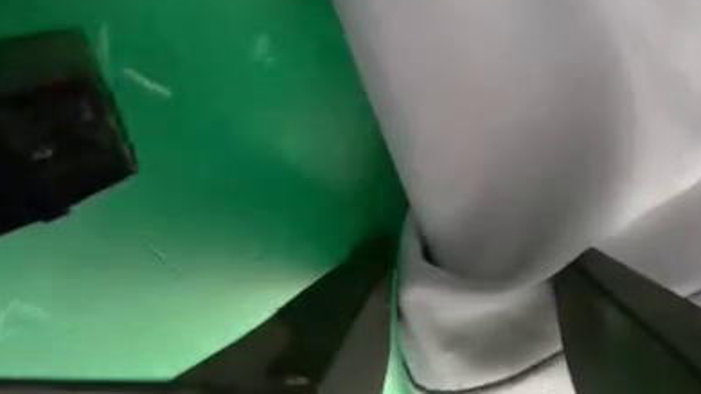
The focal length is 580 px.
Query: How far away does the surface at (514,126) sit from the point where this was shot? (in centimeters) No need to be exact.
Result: About 10 centimeters
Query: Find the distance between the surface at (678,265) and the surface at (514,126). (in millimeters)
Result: About 60 millimeters
